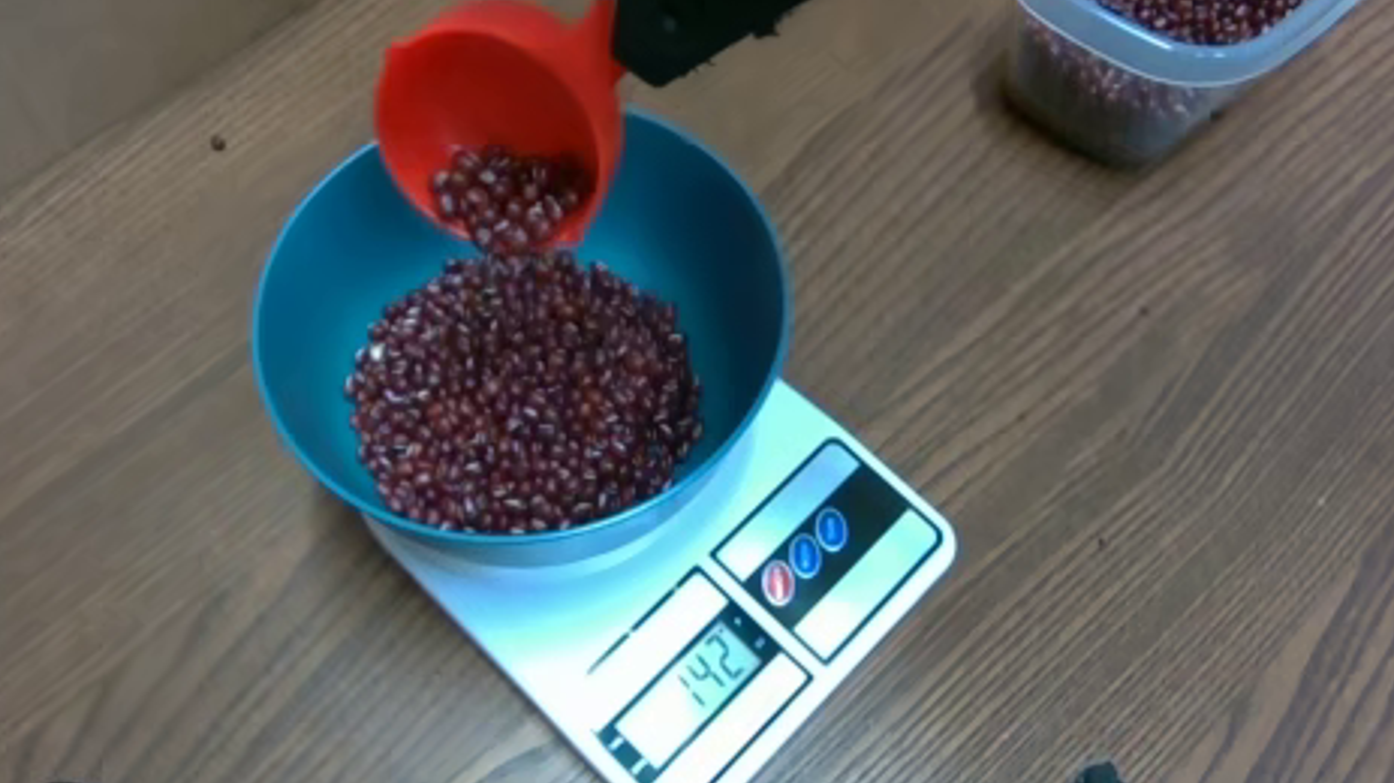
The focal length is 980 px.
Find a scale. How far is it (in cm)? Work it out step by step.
Location: (675, 642)
Edge pixels: (522, 689), (808, 403)
Apparent size = sqrt((808 - 522)^2 + (689 - 403)^2) = 404 px
Actual size ≈ 14.9 cm
Distance from the camera = focal length * actual size / apparent size = 980 * 14.9 / 404 = 36.1 cm
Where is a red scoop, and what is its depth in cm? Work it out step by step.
Location: (501, 76)
Edge pixels: (374, 118), (621, 118)
Apparent size = 621 - 374 = 247 px
Actual size ≈ 6.5 cm
Distance from the camera = focal length * actual size / apparent size = 980 * 6.5 / 247 = 25.8 cm
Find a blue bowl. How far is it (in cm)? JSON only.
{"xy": [681, 236], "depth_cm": 35.2}
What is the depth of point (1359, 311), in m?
0.40
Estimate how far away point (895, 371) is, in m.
0.40
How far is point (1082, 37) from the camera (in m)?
0.38
